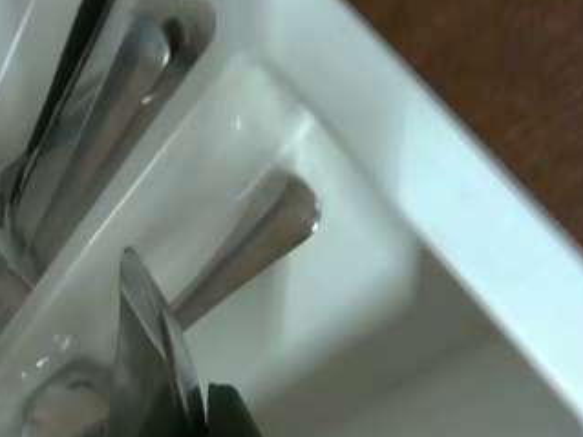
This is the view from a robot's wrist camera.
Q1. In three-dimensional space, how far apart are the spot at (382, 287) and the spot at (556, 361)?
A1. 2.7 inches

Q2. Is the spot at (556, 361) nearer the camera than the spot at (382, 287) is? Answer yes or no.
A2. yes

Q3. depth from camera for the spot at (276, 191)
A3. 7.0 inches

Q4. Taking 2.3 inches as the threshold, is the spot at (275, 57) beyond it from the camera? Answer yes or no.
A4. yes

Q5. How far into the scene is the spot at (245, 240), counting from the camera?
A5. 7.4 inches

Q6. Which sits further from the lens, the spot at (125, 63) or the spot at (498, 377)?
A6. the spot at (125, 63)

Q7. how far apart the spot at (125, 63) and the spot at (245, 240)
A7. 2.7 inches

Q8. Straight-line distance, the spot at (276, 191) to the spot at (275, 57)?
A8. 2.7 inches

